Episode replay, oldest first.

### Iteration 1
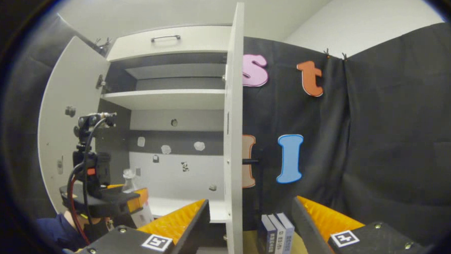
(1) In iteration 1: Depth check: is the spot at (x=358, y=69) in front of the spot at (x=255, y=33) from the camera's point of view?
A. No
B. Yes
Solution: B

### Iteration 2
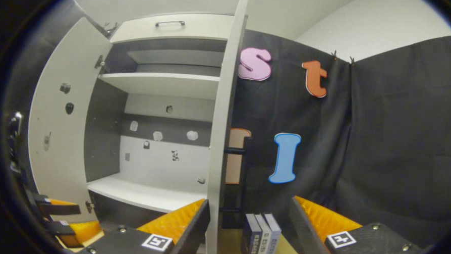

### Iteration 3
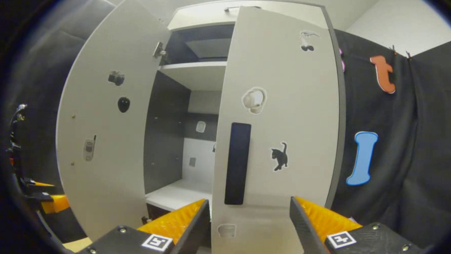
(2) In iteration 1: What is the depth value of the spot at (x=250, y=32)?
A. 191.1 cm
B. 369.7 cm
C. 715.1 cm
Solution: A
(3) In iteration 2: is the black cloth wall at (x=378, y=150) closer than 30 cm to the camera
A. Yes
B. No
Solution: B
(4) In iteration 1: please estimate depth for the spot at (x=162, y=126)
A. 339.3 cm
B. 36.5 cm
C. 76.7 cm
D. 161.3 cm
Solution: C
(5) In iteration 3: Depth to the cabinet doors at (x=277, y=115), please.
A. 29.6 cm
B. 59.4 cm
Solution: A
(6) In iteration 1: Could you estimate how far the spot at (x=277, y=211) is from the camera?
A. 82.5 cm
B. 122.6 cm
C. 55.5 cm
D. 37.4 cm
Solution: A
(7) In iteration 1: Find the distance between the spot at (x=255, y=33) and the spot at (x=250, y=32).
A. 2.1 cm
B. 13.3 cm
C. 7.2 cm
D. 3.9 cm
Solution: C
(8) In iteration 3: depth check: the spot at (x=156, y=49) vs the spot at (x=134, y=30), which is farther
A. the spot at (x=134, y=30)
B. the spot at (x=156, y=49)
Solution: B
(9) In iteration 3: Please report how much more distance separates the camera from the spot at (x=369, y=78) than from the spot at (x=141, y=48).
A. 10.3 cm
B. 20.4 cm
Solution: B
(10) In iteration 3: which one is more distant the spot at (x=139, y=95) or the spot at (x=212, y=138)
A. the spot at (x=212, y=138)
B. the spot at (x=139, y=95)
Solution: A
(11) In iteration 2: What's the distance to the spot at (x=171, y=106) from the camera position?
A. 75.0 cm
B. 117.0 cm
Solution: A
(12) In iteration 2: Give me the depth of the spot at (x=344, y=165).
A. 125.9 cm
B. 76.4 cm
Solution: B
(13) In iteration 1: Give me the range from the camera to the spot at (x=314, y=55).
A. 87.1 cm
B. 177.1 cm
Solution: A
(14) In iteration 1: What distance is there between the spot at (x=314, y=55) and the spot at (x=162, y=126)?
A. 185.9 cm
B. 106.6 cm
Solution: B
